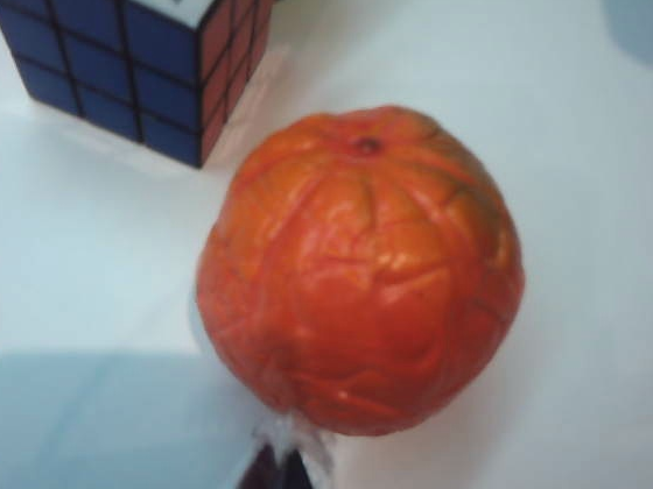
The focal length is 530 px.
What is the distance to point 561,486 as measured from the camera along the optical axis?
0.154m

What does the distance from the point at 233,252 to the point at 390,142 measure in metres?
0.036

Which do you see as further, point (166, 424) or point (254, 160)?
point (166, 424)

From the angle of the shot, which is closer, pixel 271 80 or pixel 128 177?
pixel 128 177

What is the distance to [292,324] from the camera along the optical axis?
90 mm

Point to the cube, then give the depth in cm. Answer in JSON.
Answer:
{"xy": [134, 58], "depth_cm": 13.4}

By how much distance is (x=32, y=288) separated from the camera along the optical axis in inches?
5.64

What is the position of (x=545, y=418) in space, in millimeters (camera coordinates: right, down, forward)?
(67, 53, 161)

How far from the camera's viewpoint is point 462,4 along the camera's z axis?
22.6cm

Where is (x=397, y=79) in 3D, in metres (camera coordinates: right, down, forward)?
(0.027, -0.062, 0.201)

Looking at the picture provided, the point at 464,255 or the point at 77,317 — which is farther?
the point at 77,317

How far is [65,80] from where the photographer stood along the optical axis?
0.149 meters

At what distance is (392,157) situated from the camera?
9.6 centimetres

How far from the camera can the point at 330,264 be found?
0.284 ft

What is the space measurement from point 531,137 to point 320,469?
5.69 inches

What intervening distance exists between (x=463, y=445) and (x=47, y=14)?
0.157m

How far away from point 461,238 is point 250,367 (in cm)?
4.7

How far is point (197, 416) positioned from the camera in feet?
0.458
